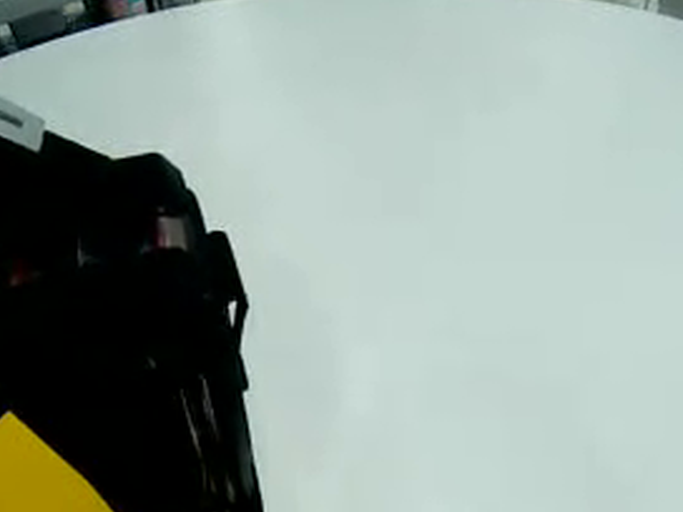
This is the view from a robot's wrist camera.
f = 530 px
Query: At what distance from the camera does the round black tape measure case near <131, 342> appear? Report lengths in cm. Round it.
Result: 8
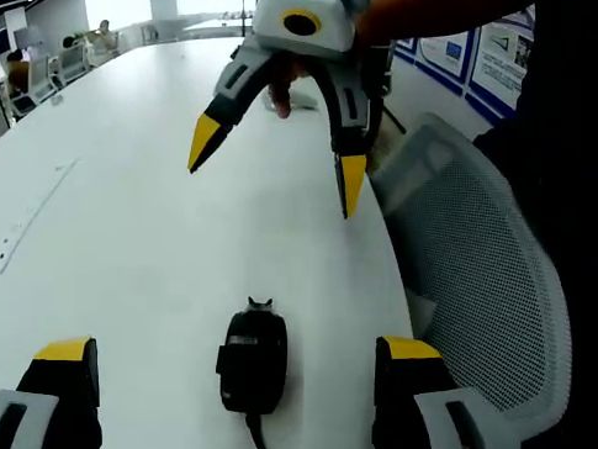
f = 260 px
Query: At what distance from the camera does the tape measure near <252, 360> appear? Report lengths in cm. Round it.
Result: 15
